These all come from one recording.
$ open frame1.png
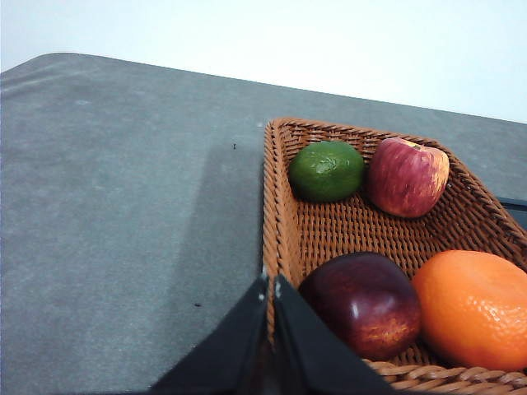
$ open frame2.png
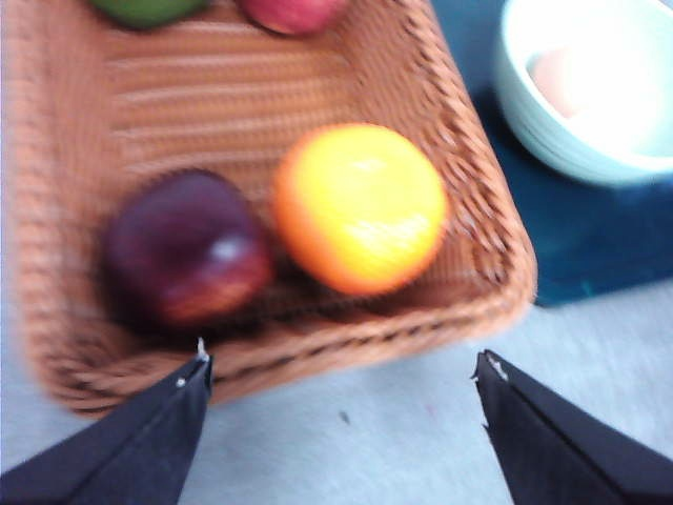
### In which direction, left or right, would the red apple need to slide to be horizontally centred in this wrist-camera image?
right

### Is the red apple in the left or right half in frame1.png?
right

